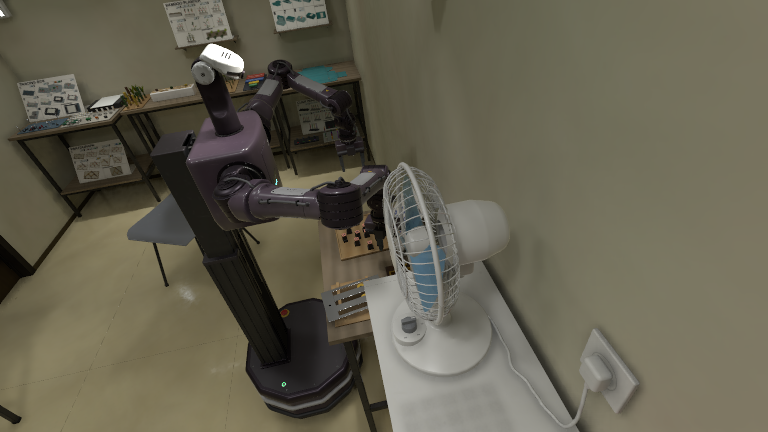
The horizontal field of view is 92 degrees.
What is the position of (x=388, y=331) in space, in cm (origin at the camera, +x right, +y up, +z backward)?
(1.0, -24.8, -79.4)

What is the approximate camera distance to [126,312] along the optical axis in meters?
2.308

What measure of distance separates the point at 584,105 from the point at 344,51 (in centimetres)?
315.7

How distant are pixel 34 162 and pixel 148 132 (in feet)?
2.681

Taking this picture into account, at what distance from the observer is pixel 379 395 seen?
5.711 ft

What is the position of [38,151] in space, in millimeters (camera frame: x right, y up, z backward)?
(-2777, 518, -2971)

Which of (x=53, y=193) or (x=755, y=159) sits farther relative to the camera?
(x=53, y=193)

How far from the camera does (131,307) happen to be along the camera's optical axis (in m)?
2.336

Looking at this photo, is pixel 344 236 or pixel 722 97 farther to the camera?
pixel 344 236

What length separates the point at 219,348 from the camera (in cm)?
203.4

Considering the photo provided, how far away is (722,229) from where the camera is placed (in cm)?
31.6

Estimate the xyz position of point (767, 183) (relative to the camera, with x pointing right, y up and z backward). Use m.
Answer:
(0.285, 0.024, -0.275)

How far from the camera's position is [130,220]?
10.152 ft

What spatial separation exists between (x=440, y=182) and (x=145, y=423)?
5.895 ft

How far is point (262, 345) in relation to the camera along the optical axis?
5.058 feet

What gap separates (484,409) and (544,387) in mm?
119

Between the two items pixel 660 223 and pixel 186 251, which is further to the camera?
pixel 186 251

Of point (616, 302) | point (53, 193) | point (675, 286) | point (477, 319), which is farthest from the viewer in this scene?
point (53, 193)

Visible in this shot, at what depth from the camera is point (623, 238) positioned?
0.435 meters

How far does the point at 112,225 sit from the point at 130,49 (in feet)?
4.688

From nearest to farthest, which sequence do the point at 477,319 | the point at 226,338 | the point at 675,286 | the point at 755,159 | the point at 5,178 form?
1. the point at 755,159
2. the point at 675,286
3. the point at 477,319
4. the point at 226,338
5. the point at 5,178

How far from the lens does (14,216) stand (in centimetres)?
264.1

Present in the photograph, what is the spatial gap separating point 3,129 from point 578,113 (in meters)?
3.789
